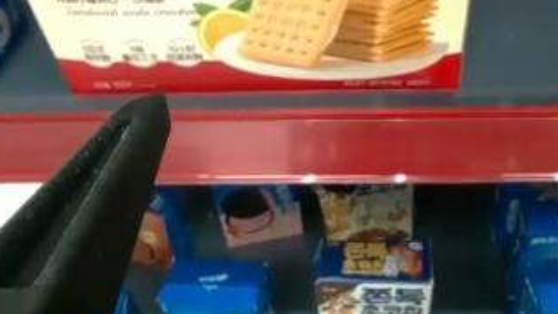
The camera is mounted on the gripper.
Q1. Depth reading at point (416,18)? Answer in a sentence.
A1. It's roughly 268 millimeters from the lens.

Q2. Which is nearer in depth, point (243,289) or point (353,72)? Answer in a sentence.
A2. Point (353,72) is nearer.

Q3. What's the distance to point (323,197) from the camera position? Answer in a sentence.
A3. The camera is 647 millimeters from point (323,197).

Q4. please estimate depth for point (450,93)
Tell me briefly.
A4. Approximately 297 millimeters.

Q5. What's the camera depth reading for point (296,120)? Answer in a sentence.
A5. It's roughly 302 millimeters from the lens.

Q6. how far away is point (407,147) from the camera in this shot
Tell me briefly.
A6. Maybe 303 millimeters.

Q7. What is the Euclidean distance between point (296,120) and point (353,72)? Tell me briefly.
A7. roughly 38 millimeters

